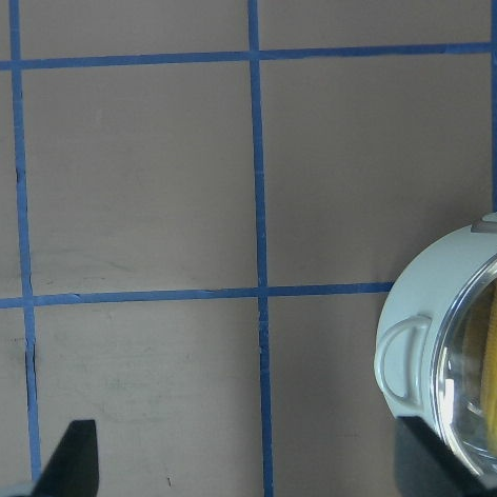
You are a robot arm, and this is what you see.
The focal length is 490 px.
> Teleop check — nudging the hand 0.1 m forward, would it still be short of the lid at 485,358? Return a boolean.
True
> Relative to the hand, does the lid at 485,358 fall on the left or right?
right
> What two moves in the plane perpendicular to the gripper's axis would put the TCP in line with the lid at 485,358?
Right 0.242 m and down 0.066 m
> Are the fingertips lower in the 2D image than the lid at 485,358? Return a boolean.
True
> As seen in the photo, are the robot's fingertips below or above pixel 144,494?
Above
